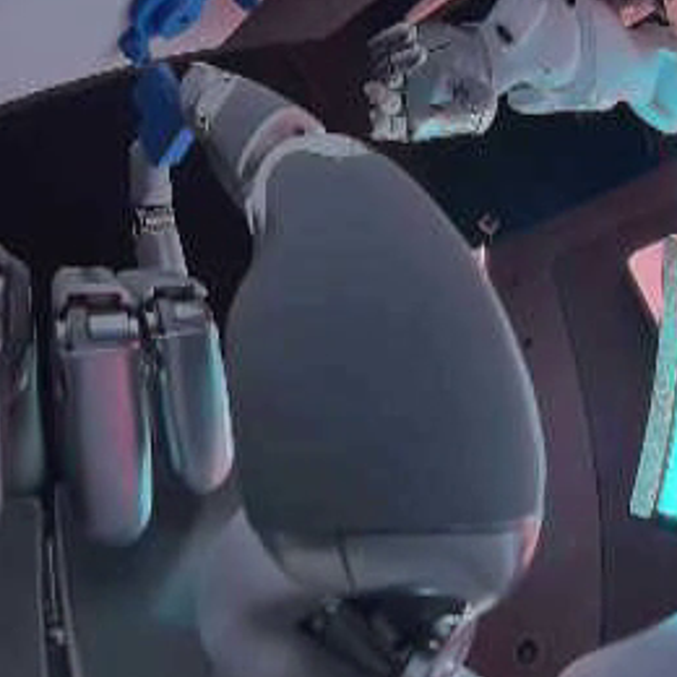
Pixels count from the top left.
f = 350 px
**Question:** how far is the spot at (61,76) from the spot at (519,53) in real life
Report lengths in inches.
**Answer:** 14.9 inches

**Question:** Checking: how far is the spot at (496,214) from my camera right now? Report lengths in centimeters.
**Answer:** 266.1 centimeters

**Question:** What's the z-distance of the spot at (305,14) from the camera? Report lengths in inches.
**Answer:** 16.1 inches

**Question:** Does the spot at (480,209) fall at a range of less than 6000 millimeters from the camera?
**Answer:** yep

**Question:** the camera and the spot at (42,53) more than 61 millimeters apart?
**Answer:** yep

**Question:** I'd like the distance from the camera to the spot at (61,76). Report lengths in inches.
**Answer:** 6.0 inches

